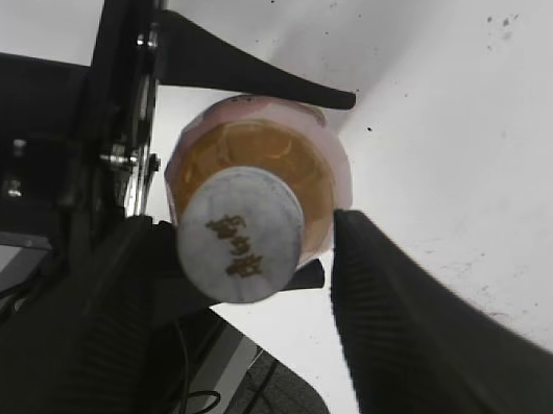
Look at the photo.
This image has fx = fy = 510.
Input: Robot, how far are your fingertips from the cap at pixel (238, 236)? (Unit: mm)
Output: It's 8 mm.
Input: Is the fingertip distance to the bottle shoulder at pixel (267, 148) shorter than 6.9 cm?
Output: yes
